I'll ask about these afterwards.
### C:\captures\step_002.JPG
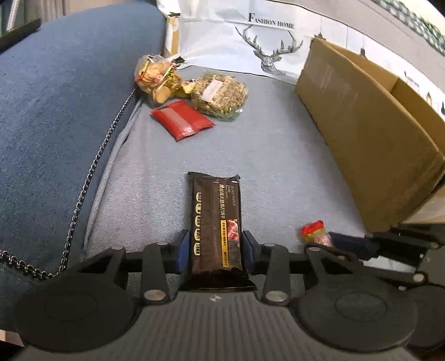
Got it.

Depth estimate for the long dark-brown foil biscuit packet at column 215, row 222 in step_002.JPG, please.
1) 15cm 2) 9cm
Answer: 1
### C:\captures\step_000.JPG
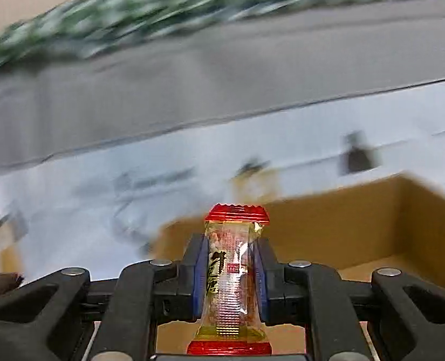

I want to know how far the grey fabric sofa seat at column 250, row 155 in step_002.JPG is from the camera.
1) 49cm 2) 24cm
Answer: 2
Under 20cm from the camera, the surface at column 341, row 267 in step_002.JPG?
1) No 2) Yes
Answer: 2
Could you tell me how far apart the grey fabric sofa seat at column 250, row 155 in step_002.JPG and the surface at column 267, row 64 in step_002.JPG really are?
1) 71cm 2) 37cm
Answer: 2
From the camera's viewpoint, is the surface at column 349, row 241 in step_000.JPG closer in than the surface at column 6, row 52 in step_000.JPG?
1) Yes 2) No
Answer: 1
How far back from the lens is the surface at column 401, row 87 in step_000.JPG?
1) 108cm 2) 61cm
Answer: 2
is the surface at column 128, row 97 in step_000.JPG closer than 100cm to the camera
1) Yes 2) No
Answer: 1
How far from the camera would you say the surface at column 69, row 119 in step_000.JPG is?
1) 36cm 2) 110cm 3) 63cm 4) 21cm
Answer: 3
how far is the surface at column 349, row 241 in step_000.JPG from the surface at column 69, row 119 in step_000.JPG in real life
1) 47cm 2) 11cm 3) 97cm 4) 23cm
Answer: 1
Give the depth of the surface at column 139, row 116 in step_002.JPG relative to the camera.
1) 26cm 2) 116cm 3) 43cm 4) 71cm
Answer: 1
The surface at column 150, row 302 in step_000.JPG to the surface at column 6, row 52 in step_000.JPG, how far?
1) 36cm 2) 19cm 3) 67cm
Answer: 3
